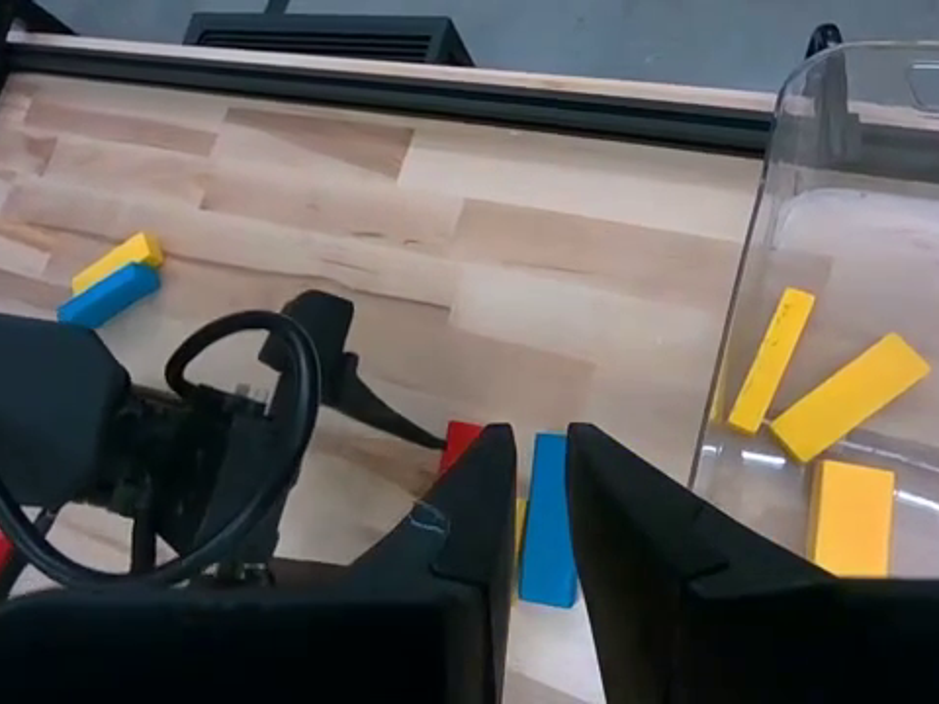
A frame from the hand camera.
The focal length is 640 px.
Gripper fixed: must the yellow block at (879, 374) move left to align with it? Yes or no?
Yes
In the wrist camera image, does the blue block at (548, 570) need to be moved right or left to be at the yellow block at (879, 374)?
Right
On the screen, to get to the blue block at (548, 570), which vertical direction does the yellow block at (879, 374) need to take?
Down
